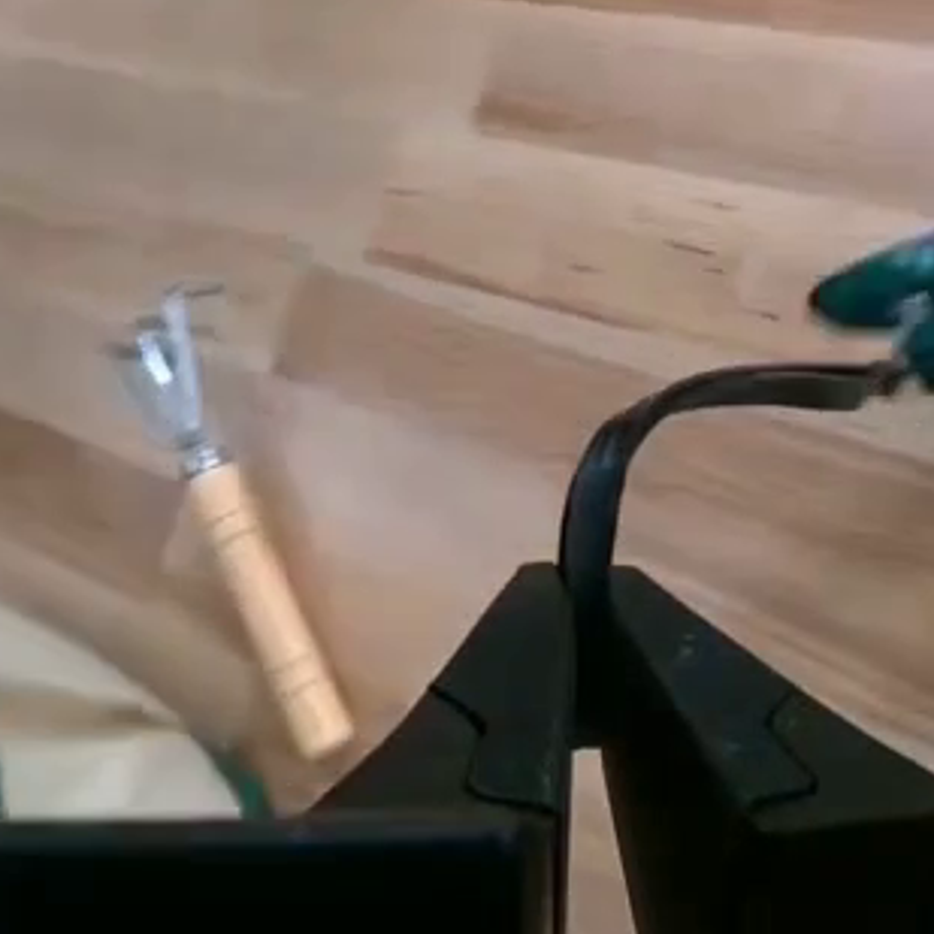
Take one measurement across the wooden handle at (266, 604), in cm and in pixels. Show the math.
Physical size ≈ 9.2 cm
Edges: (207, 474), (333, 752)
Apparent size = √((333 - 207)² + (752 - 474)²) = 305 px
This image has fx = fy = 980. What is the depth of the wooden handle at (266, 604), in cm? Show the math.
Depth = focal length · physical size / apparent size = 980 · 9.2 / 305 = 29.6 cm
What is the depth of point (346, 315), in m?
0.315
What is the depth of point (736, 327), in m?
0.260
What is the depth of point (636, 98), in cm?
28.2
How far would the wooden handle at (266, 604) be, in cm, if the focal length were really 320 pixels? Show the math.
Depth = focal length · physical size / apparent size = 320 · 9.2 / 305 = 9.7 cm
